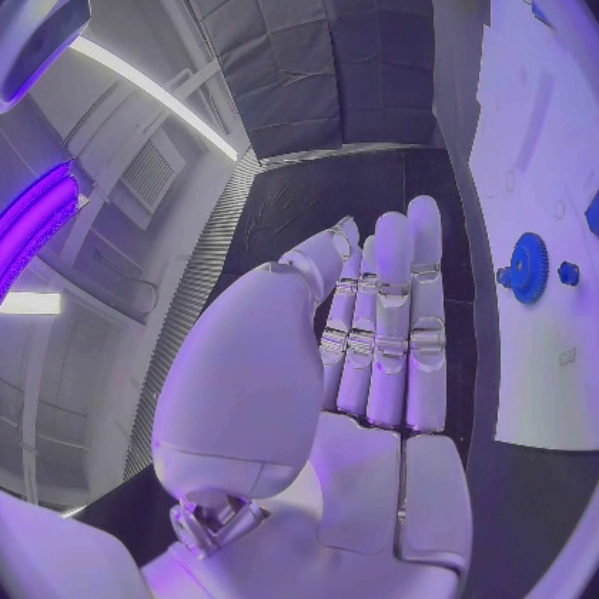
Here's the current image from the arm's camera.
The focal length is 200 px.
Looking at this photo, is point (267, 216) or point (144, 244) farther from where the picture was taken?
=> Point (144, 244)
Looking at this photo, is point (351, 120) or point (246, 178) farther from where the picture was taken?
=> Point (246, 178)
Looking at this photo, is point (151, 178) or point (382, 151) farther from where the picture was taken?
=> Point (151, 178)
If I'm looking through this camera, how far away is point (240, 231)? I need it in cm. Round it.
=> About 117 centimetres
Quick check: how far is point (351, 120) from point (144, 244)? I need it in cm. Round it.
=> About 184 centimetres
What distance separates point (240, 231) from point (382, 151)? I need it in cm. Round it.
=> About 97 centimetres
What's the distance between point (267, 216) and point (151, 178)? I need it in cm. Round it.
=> About 127 centimetres
